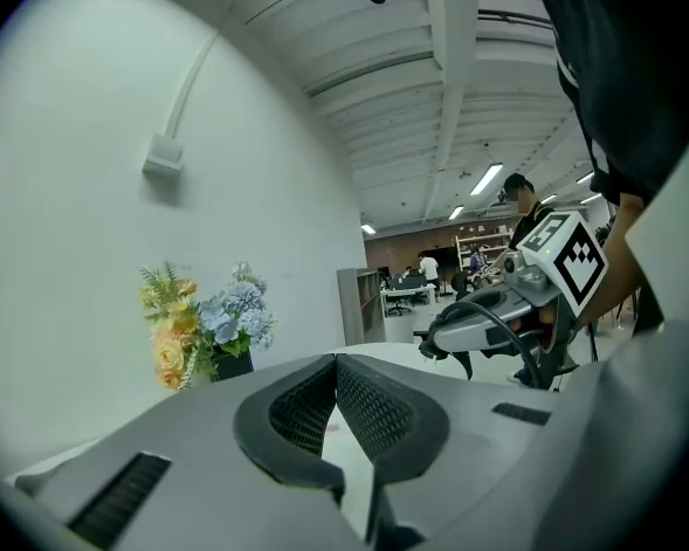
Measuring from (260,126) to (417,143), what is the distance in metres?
2.488

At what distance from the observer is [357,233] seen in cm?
204.1

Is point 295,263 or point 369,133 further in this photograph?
point 369,133

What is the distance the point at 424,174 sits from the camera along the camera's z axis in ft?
9.875

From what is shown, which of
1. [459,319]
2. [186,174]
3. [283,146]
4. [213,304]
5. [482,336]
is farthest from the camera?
[283,146]

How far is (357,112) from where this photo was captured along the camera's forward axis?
158.4cm

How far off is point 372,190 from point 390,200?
69.0cm

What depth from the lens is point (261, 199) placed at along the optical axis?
24.34 inches

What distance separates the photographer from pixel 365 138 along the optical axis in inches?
79.90

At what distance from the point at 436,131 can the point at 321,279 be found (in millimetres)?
2603

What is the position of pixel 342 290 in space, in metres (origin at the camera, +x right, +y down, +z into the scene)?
(-0.016, 0.108, 1.245)

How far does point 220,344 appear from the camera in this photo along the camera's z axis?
0.889ft

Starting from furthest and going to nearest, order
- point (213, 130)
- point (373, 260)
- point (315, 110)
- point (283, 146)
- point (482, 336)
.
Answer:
1. point (373, 260)
2. point (315, 110)
3. point (283, 146)
4. point (213, 130)
5. point (482, 336)

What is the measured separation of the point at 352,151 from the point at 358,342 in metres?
2.535

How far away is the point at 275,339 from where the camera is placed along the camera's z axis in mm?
615

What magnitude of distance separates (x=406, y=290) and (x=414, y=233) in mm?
1639

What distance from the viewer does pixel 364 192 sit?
3.512m

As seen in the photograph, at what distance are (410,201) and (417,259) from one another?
1446 millimetres

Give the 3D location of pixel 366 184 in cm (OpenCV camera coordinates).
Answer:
(45.4, -179.8, 324.3)

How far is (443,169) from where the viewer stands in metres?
2.647

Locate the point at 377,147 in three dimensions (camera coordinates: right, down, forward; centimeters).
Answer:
(50.4, -186.8, 224.1)

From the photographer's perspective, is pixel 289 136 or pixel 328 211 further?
pixel 328 211

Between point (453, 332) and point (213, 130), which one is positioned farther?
point (213, 130)
